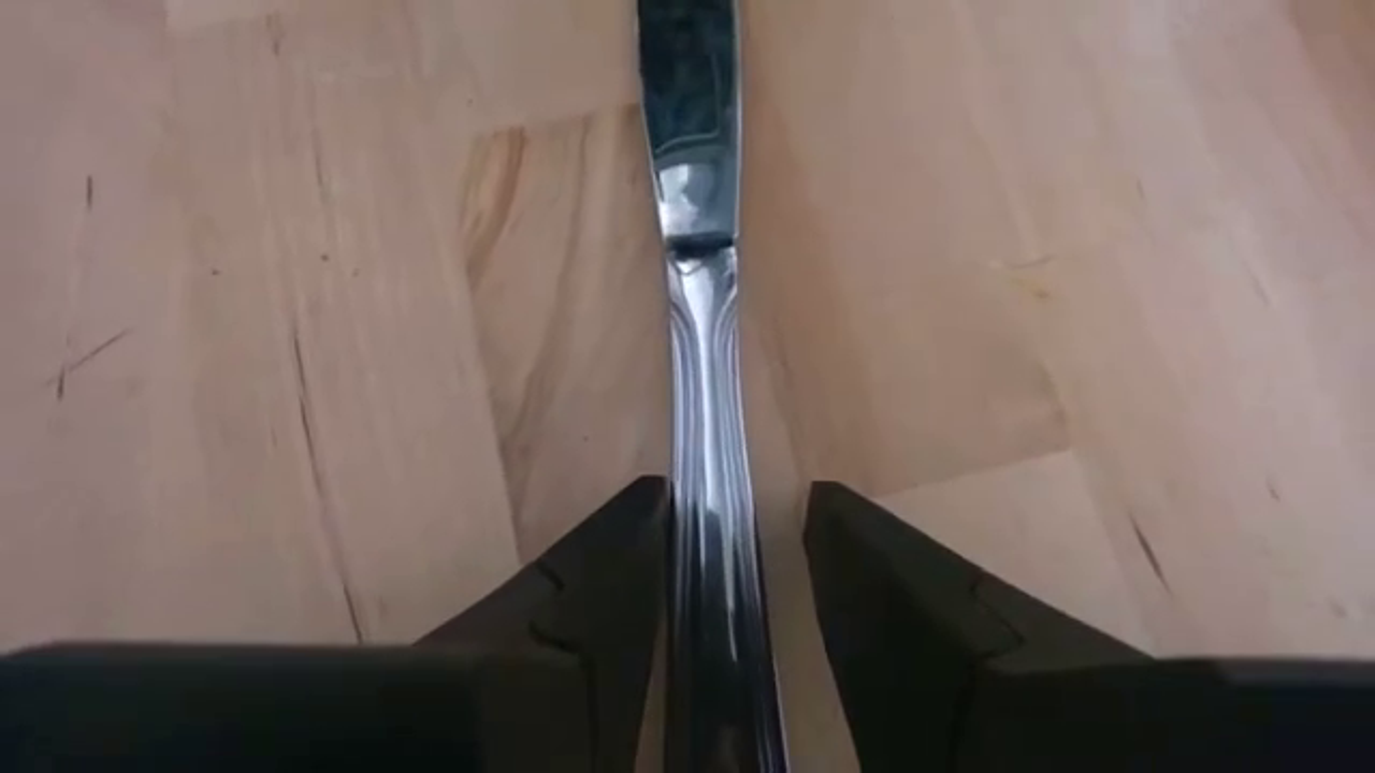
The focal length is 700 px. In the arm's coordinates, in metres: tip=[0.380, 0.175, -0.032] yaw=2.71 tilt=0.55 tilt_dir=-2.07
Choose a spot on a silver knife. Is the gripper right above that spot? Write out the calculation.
Silver knife: at (722, 733)
Going straight down, the gripper lands at: (749, 509)
Gap right in the picture ~ -0.005 m
Gap up in the picture ~ -0.029 m
Picture right, in the arm's axes = (cos(yaw), sin(yaw)) = (cos(2.71), sin(2.71)) = (-0.908, 0.418)
Picture up, in the arm's axes = (-sin(yaw), cos(yaw)) = (-0.418, -0.908)
Move = gap right * picture right + gap up * picture up = -0.005 * (-0.908, 0.418) + (-0.029) * (-0.418, -0.908) = (0.017, 0.024) m
Goal = tip + move = (0.380, 0.175) + (0.017, 0.024) = (0.397, 0.199) m
Distance to move = sqrt(0.017**2 + 0.024**2) = 0.029 m
Lined up (within 0.02 m)? 0.029 >= 0.02, so no
